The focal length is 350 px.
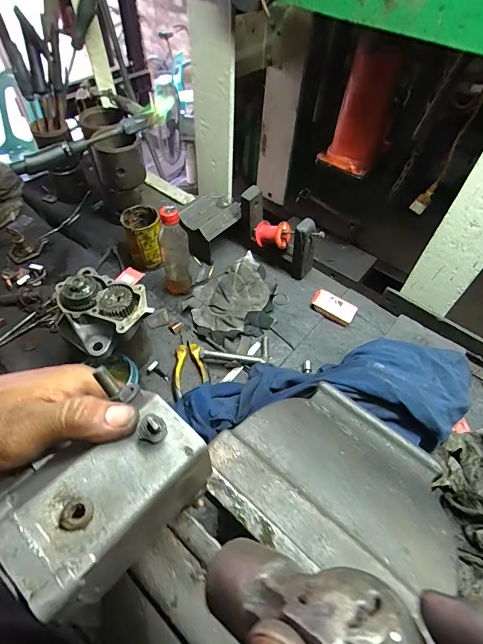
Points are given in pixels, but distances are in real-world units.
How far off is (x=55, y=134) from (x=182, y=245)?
0.452 metres

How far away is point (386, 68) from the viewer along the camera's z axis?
2.290 feet

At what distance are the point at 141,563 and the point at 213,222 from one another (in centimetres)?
62.5

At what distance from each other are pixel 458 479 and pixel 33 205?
3.554 feet

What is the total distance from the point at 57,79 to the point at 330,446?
2.970 ft

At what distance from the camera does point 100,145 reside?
0.648 meters

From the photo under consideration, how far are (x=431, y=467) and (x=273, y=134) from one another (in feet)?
3.710

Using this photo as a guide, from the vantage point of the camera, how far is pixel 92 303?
0.504m

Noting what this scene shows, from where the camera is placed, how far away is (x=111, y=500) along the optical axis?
0.184 meters

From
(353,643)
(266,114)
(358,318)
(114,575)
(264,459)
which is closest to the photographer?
(353,643)

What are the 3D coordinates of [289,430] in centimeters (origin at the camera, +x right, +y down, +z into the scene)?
(4.2, 9.4, 30.8)

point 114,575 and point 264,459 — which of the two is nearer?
point 114,575

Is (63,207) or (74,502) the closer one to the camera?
(74,502)

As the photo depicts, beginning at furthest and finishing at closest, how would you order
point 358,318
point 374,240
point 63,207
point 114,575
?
point 374,240
point 63,207
point 358,318
point 114,575

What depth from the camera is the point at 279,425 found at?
309mm

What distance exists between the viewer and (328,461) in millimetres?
294

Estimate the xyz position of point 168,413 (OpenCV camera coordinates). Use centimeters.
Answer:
(-4.4, 5.6, 21.5)

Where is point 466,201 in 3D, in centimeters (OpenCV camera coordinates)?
(39.3, -21.0, 61.6)

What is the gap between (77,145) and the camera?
0.621m

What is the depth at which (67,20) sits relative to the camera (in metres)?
0.695

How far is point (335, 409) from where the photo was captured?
39.3 centimetres

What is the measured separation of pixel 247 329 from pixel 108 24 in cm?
66.9

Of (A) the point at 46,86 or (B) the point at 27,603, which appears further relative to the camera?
(A) the point at 46,86
